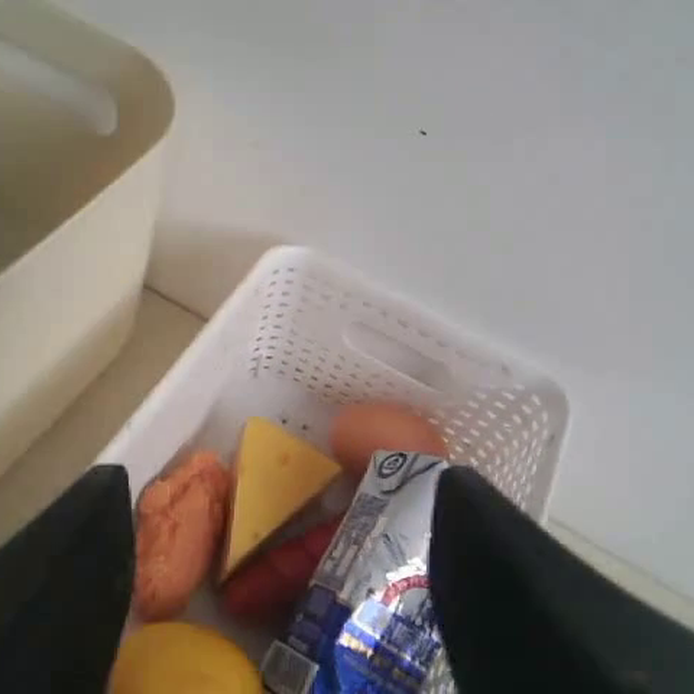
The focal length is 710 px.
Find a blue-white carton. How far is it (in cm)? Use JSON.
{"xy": [362, 593], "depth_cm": 25.2}
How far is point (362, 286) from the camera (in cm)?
31.7
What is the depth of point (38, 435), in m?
0.320
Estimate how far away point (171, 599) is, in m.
0.279
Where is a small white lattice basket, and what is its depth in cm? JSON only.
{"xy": [297, 311], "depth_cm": 34.2}
